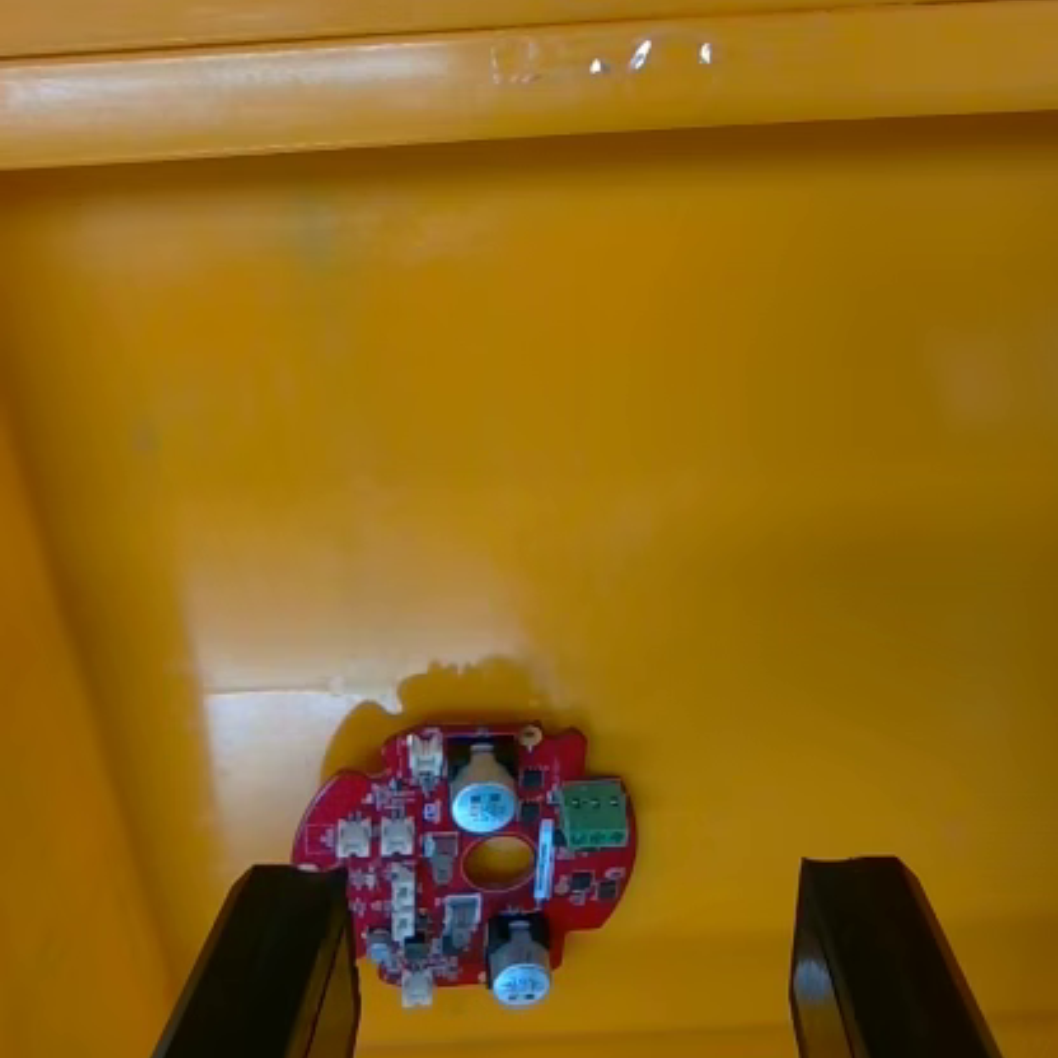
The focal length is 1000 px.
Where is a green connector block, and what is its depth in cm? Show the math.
Pixel: (598, 815)
Edges: (590, 781), (596, 847)
Size in pixels = sqrt((596 - 590)^2 + (847 - 781)^2) = 66 px
Actual size ≈ 1.7 cm
Distance from the camera = focal length * actual size / size in pixels = 1000 * 1.7 / 66 = 25.8 cm
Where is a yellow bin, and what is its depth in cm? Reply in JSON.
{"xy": [853, 362], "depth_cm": 22.3}
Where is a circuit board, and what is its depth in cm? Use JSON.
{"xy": [408, 848], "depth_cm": 25.0}
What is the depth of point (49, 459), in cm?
23.2
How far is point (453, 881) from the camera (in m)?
0.265
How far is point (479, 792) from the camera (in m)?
0.236
